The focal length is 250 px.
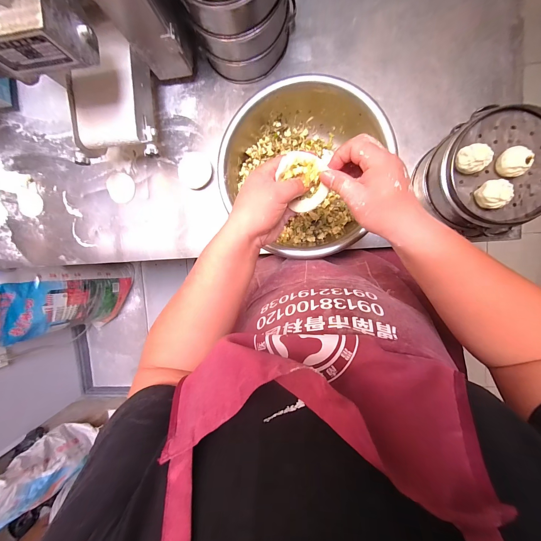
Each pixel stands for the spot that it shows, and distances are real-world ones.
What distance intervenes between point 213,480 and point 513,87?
32.76 inches

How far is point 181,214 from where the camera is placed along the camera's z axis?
61.1cm

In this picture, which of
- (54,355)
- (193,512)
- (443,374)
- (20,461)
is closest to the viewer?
(193,512)

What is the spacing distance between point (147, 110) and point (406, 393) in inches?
25.62

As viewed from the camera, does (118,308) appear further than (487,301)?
Yes

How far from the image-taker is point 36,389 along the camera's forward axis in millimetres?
1263

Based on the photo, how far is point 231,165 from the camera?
498mm

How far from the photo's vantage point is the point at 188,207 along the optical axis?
23.88 inches

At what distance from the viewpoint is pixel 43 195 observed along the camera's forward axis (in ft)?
2.10

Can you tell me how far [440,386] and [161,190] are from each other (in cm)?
64.7

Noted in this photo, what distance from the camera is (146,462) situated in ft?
0.61

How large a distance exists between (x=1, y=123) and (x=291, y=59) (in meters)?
0.74

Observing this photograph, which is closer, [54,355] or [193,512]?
[193,512]

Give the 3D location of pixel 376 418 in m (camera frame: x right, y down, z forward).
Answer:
(0.083, 0.116, 0.195)

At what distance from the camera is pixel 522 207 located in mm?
416

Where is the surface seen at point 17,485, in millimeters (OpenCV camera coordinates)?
(-855, 726, 843)

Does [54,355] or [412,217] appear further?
[54,355]

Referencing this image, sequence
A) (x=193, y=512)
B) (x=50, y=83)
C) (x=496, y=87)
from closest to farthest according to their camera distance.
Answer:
(x=193, y=512), (x=496, y=87), (x=50, y=83)

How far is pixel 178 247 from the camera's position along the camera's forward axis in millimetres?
620

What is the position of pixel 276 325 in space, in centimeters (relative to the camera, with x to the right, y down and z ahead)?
(0.9, 7.3, 33.3)

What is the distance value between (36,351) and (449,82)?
6.264 feet

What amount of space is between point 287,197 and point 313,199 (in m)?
0.05

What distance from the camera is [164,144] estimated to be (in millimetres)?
596
